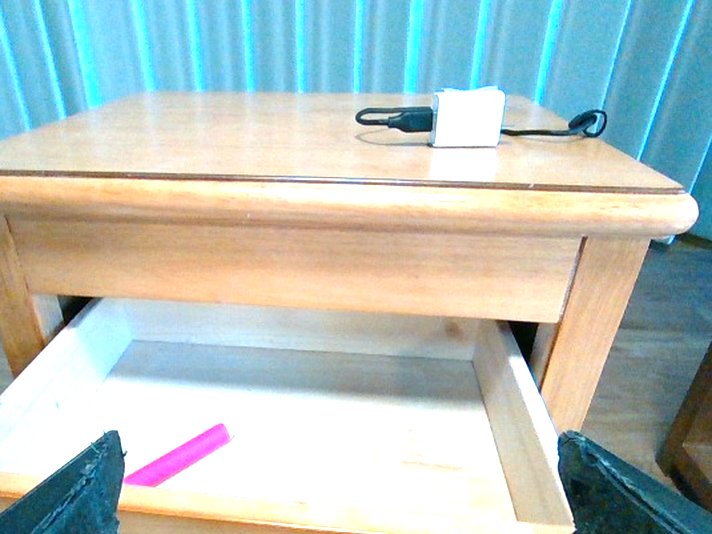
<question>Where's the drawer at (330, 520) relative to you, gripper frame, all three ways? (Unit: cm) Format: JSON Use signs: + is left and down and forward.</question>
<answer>{"left_cm": -1.0, "down_cm": 11.1, "forward_cm": 7.5}</answer>
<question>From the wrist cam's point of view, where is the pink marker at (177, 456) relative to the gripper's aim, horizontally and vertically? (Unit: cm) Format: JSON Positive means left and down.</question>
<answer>{"left_cm": 8.9, "down_cm": 20.4}</answer>
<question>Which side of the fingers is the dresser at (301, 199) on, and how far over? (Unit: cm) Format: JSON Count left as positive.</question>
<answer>{"left_cm": 0.1}</answer>
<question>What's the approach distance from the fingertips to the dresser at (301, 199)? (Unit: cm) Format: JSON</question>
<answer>{"result_cm": 23.0}</answer>
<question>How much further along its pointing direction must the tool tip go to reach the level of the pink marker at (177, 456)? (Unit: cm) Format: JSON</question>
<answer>{"result_cm": 20.9}</answer>
